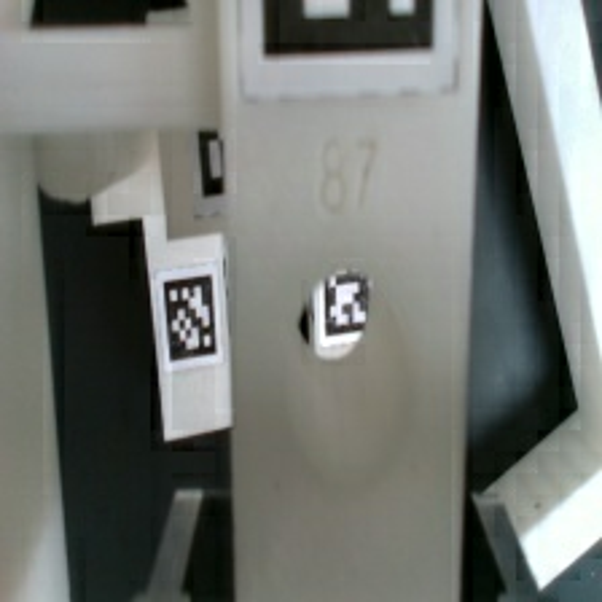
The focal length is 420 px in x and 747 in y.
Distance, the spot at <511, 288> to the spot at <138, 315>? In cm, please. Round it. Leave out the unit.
19
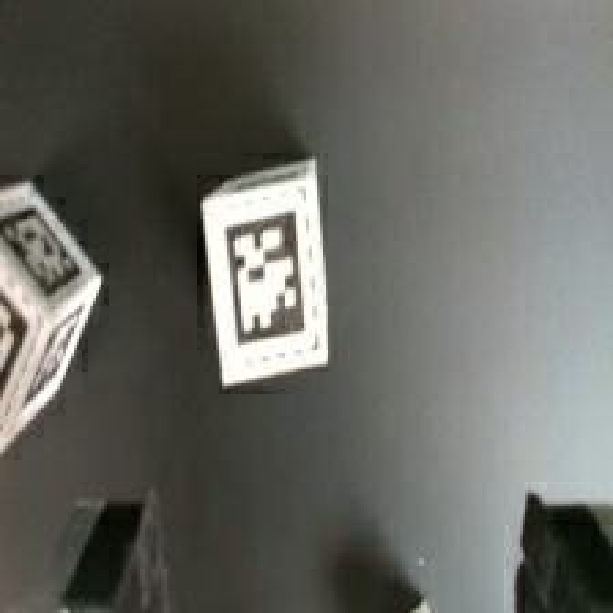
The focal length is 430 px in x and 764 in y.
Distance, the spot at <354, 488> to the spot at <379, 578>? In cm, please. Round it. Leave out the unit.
2
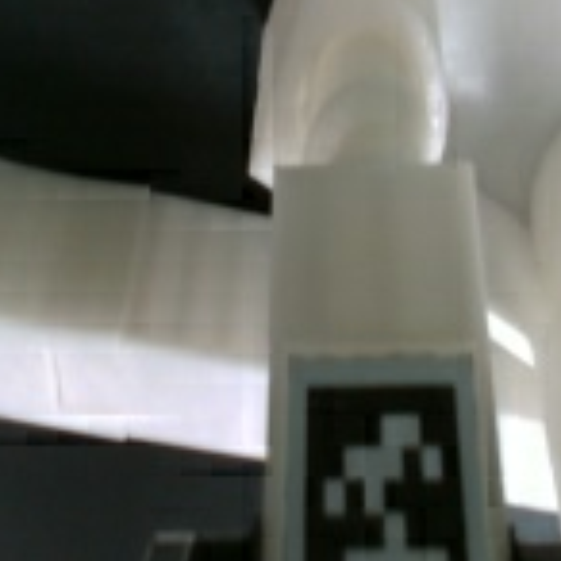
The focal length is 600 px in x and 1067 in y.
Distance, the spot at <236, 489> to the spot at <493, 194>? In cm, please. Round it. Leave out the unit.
11
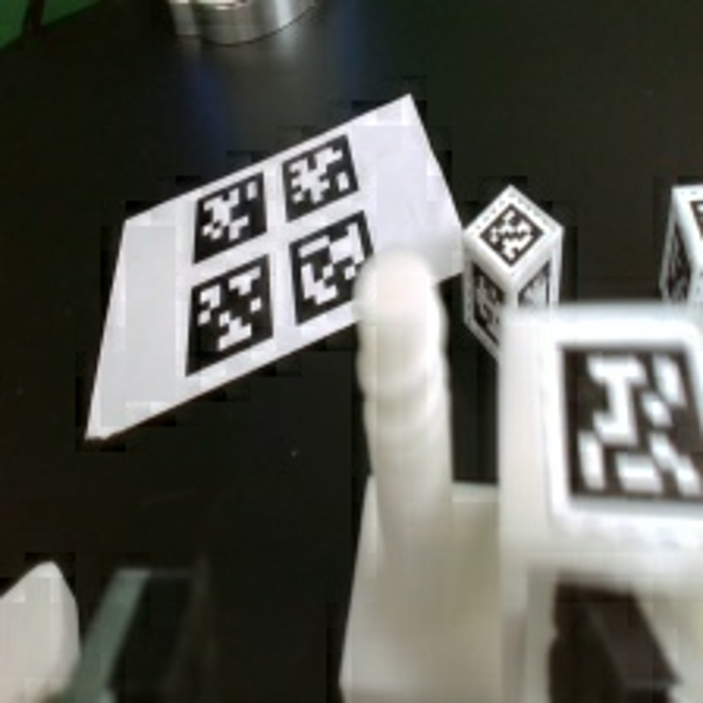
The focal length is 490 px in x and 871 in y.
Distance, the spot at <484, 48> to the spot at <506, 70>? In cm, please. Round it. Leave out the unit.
3
